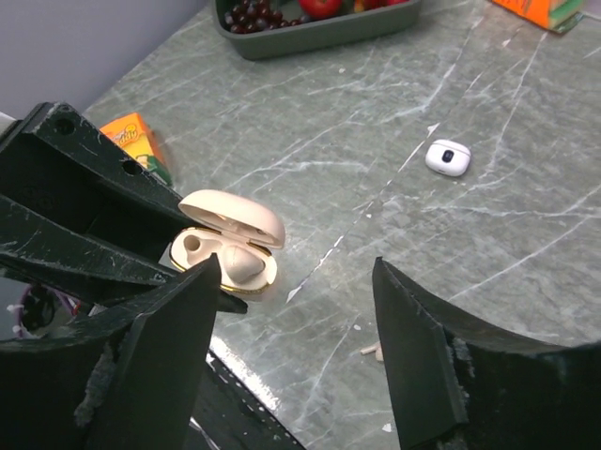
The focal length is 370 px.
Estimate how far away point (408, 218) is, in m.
0.472
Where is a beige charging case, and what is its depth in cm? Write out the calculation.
Location: (238, 229)
Edge pixels: (183, 230), (270, 252)
Span in the image = √((270 - 183)² + (252 - 230)²) = 90 px
True span ≈ 4.4 cm
Distance = focal length × true span / span in the image = 370 × 4.4 / 90 = 18.1 cm
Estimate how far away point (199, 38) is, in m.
0.670
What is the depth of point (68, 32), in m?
0.587
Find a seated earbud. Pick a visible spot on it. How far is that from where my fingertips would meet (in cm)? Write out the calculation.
Where the fingertips would meet: pixel (294, 268), depth ≈ 14.9 cm
Seated earbud: pixel (240, 264), depth ≈ 16.3 cm
Forward = object depth - fingertip depth = 16.3 - 14.9 = 1.4 cm
Right of the fingertips ≈ -2.4 cm
Down from the fingertips ≈ 0.0 cm
Total distance = √(forward² + right² + down²) = √(1.4² + (-2.4)² + 0.0²) = 2.8 cm
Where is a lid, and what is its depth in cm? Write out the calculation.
Location: (223, 211)
Edge pixels: (185, 197), (285, 233)
Span in the image = √((285 - 185)² + (233 - 197)²) = 106 px
True span ≈ 5.0 cm
Distance = focal length × true span / span in the image = 370 × 5.0 / 106 = 17.5 cm
